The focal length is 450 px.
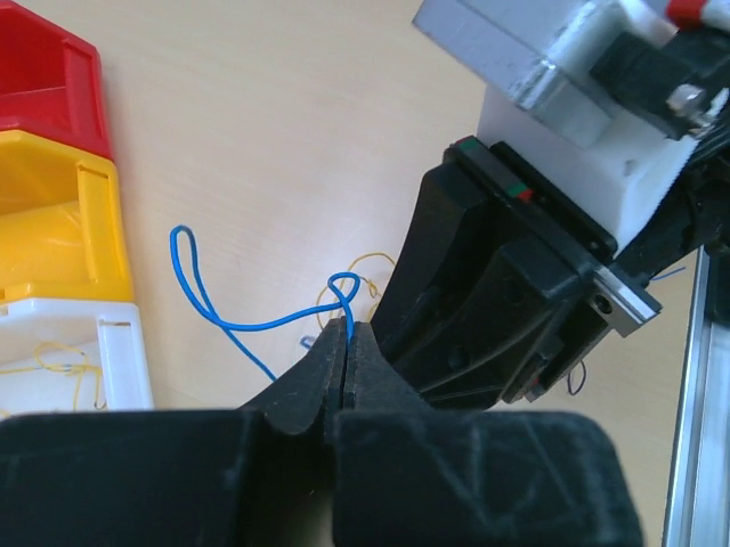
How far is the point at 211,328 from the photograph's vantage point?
1.134 ft

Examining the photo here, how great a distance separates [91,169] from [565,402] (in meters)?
0.410

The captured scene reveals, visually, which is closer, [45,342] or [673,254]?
[673,254]

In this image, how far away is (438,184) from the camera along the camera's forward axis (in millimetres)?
137

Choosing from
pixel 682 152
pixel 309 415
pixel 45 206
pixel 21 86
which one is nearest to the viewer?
pixel 309 415

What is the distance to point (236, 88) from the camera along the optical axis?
42.6cm

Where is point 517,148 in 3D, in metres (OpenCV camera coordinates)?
(0.046, -0.041, 0.139)

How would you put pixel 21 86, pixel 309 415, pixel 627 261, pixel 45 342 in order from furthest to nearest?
1. pixel 21 86
2. pixel 45 342
3. pixel 627 261
4. pixel 309 415

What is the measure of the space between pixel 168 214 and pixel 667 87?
0.367 metres

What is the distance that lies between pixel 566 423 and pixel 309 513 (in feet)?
0.146

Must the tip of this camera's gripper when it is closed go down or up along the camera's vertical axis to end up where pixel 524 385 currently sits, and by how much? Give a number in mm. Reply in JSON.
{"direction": "down", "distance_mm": 25}

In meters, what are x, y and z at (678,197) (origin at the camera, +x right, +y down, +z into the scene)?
(0.112, -0.030, 0.159)

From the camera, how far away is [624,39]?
8.4cm

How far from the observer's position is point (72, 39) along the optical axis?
1.194 ft

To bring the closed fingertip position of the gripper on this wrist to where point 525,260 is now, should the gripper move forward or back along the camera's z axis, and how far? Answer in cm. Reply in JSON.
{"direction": "back", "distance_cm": 2.8}

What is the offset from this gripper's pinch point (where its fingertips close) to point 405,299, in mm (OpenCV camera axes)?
(19, -9, 12)

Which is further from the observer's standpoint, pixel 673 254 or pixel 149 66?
pixel 149 66

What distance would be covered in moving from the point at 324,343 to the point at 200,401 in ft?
0.813

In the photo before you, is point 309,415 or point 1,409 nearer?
point 309,415

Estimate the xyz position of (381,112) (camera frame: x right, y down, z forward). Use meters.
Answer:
(0.013, -0.165, 0.437)

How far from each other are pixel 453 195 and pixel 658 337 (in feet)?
1.168

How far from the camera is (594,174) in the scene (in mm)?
118

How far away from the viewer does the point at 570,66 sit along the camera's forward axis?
0.280 feet

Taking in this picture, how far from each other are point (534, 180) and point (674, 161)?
0.035 m

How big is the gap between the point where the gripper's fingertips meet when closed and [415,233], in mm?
39

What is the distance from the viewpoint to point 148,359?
0.332 meters

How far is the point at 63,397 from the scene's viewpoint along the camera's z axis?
312 mm
